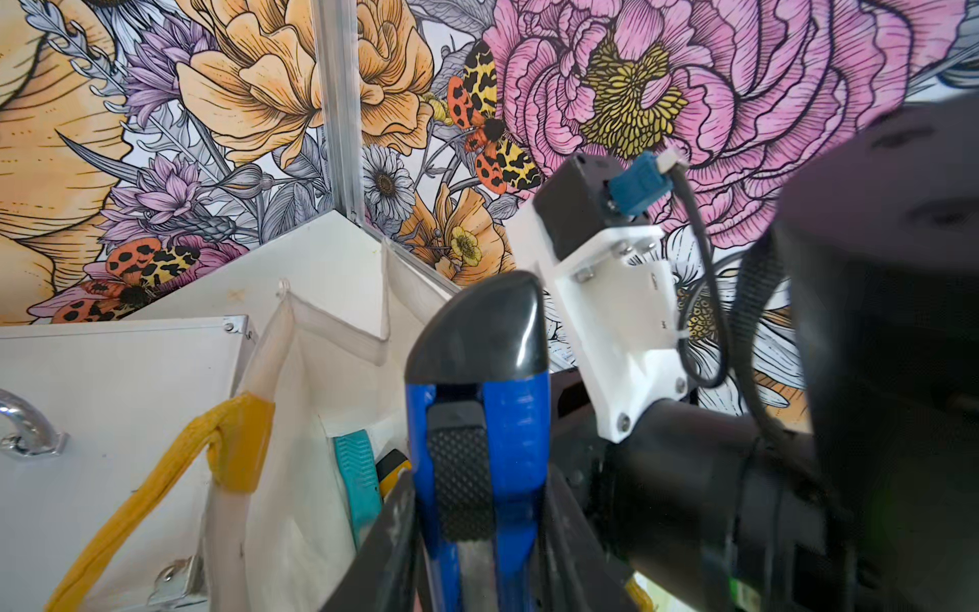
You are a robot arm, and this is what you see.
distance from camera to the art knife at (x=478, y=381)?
~3.0 inches.

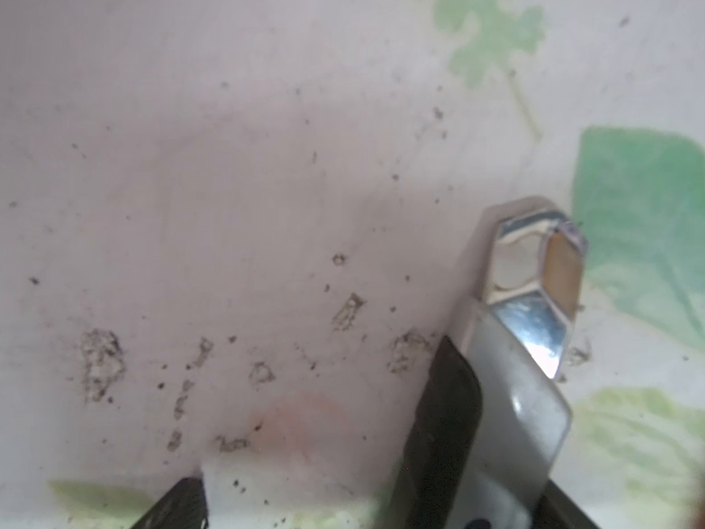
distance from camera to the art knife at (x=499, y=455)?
~2.9 inches.

